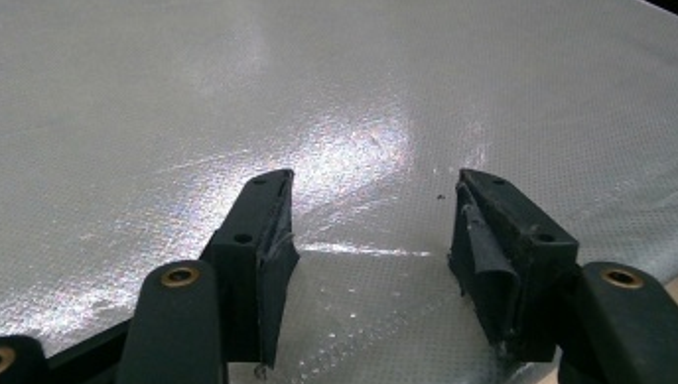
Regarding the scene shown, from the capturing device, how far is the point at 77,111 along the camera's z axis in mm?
222

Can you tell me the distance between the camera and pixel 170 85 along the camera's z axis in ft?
0.785

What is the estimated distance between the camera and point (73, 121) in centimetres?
21.7

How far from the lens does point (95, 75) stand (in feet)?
0.804

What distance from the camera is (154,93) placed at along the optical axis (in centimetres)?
23.4

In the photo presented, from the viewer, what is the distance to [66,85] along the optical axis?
0.783 feet

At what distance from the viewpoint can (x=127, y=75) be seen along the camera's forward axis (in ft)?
0.805

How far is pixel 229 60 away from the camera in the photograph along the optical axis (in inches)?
10.18

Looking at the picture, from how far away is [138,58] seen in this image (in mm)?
259
